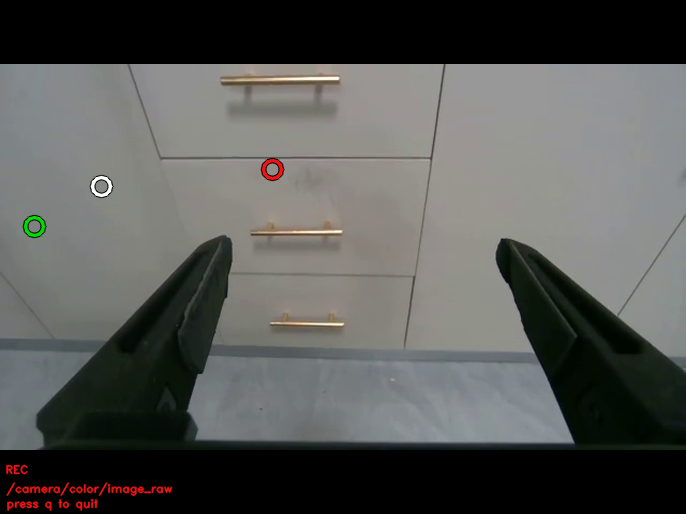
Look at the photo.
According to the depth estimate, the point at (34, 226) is sixty-three centimetres from the camera.
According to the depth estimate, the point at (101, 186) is fifty-six centimetres from the camera.
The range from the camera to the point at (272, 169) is fifty-three centimetres.
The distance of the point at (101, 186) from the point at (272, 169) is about twenty-eight centimetres.
